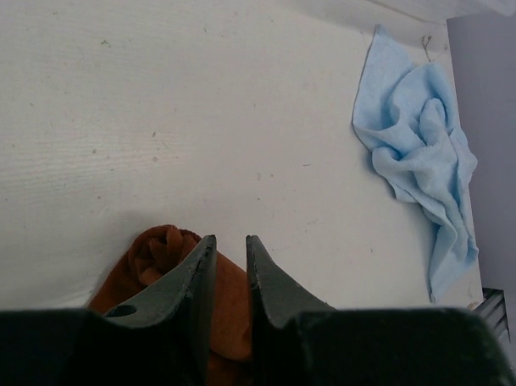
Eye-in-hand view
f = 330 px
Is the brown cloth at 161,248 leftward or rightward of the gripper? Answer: left
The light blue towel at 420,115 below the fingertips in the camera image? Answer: no
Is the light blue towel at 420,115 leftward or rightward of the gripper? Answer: right
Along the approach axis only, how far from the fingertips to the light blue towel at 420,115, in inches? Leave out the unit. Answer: 11.9
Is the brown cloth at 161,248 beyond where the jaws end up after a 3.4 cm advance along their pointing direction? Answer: no
